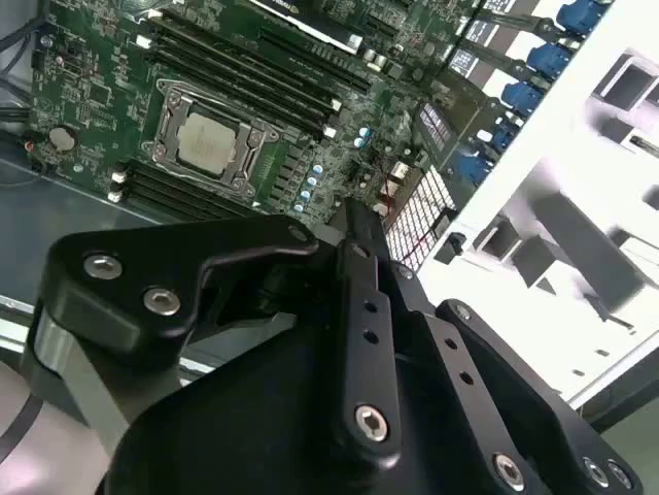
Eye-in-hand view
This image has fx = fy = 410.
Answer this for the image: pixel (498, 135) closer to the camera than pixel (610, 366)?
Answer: Yes.
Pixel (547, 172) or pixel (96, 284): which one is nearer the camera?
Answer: Of pixel (547, 172) and pixel (96, 284), nearest the camera position is pixel (96, 284).
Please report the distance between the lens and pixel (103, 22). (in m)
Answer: The distance from the camera to pixel (103, 22) is 0.297 m.
